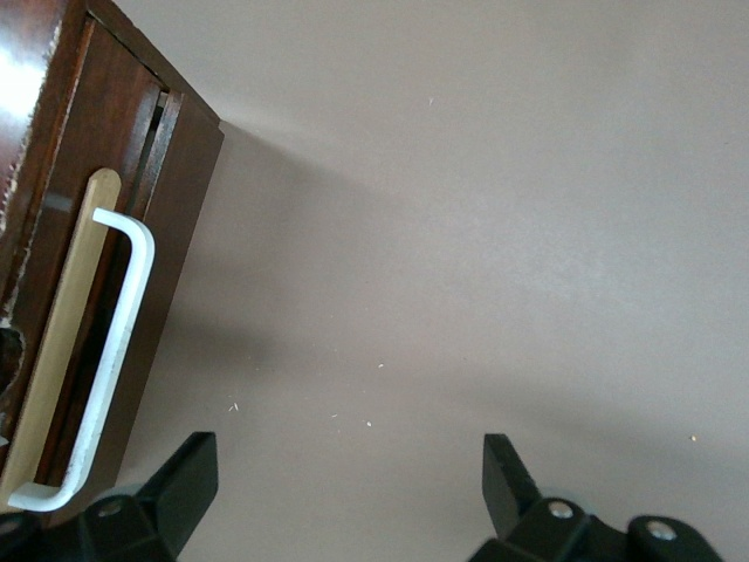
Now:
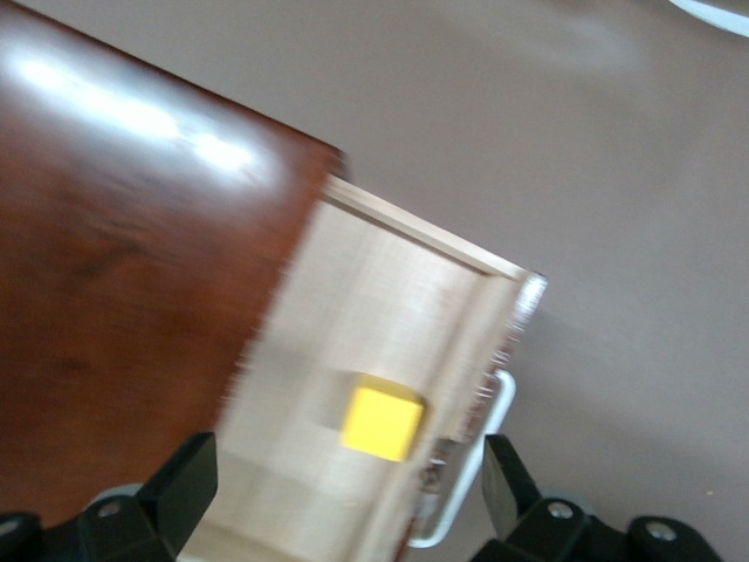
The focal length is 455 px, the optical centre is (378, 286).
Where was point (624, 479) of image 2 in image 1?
[591, 436]
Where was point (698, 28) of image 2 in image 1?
out of view
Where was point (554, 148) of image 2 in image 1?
[469, 27]
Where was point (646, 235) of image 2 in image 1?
[594, 132]
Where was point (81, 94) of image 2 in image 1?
out of view
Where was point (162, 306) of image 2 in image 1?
out of view
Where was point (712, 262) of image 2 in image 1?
[675, 160]
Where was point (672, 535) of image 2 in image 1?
on the gripper
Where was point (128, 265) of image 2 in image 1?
out of view
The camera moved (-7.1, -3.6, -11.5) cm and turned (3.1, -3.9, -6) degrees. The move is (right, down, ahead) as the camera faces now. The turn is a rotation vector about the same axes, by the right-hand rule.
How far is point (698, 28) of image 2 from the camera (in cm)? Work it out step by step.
Match in image 1: out of view, so can't triangulate
Depth by eye ≈ 50.4 cm
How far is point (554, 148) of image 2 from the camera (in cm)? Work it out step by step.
Match in image 1: (469, 27)
Lens distortion: small
With the camera's turn undone = (469, 27) rotated by (-3.1, 3.9, 6) degrees = (524, 67)
Shift in y = 67 - 148 = -81 px
Pixels from centre = 67 - 286 = -219 px
Depth = (focal length * move down - pixels from centre * move ahead) / shift = (455 * (-3.6) - (-219) * (-11.5)) / (-81) = (-1638 - 2518.5) / (-81) = -4156.5 / (-81) = 51.3 cm
